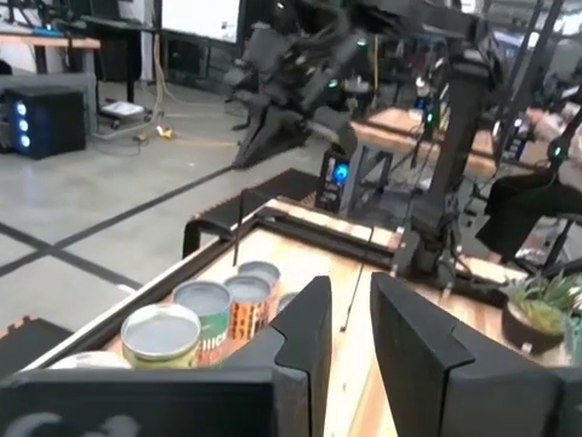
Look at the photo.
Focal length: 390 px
Q1. To center the can at x=161, y=328 on the gripper's axis, what sideways and vertical motion is required? Roughly is fine.
A1. 15 centimetres to the left, then 16 centimetres down

Q2. I need the approach-axis distance from the fingertips to the can at x=161, y=328. Roughly is fine.
A2. 21 centimetres

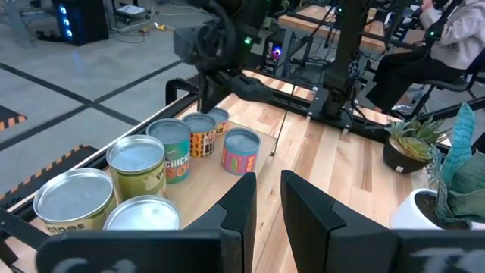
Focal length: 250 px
Q3. I need the approach-axis distance from the fingertips to the bluish can at x=241, y=139. Roughly is fine.
A3. 31 centimetres

